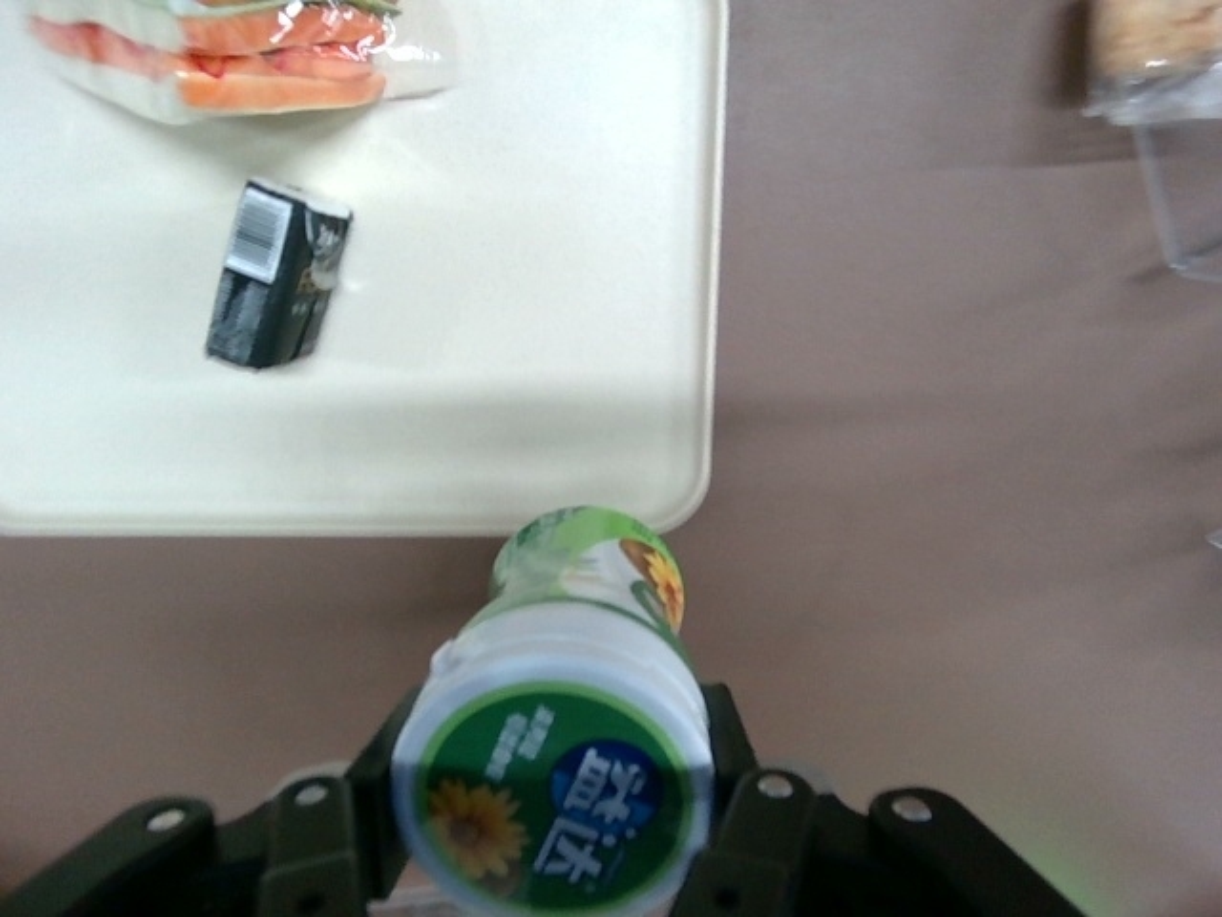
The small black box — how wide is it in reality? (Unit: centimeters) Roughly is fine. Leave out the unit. 5
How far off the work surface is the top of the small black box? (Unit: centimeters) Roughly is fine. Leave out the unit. 6
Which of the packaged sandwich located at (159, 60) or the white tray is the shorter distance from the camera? packaged sandwich
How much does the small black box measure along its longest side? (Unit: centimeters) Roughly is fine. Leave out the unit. 7
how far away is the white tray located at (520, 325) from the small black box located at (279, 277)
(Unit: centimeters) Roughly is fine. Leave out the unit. 11
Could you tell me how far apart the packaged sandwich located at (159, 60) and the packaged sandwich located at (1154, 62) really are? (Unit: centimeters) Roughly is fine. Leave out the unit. 36
